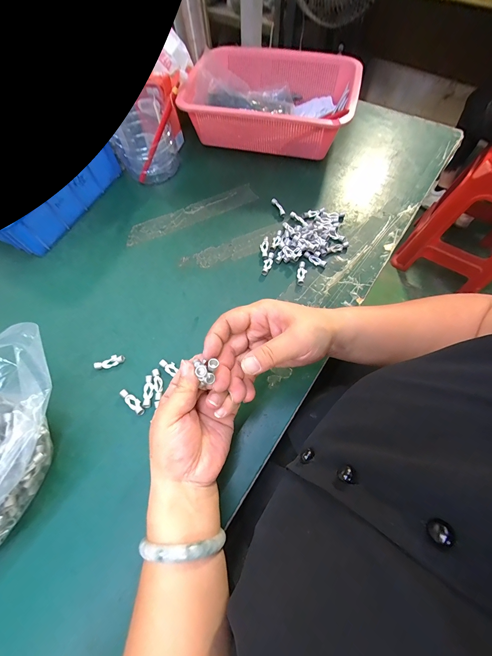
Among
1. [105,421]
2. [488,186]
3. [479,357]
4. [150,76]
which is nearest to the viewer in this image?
[479,357]

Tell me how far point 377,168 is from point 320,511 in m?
0.538

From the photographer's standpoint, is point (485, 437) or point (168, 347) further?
point (168, 347)

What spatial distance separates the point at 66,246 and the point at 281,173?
385 millimetres

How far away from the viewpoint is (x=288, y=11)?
3.653ft

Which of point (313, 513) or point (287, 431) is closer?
point (313, 513)

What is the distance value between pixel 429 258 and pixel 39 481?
56.43 inches

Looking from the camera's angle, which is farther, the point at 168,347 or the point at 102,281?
the point at 102,281

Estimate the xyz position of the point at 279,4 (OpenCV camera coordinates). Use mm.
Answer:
(145, -1379, 1112)

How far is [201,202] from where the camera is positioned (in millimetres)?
453

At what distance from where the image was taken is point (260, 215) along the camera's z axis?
0.433 metres

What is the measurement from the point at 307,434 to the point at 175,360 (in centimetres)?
18.0

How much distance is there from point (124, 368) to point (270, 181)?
15.32 inches

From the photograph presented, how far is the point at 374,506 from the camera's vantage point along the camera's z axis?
0.140 m

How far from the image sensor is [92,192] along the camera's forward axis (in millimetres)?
446

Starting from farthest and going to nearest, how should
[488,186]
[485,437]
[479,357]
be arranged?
[488,186]
[479,357]
[485,437]

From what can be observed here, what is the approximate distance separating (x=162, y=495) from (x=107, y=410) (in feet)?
0.482

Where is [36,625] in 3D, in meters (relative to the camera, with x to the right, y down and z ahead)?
(-0.185, 0.264, 0.231)

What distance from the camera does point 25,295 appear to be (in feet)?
1.248

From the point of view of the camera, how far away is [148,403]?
12.09 inches

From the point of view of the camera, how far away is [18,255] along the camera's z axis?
0.414 meters

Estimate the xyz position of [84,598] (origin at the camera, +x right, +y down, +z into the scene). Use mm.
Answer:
(-150, 251, 241)

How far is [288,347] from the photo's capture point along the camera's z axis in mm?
217
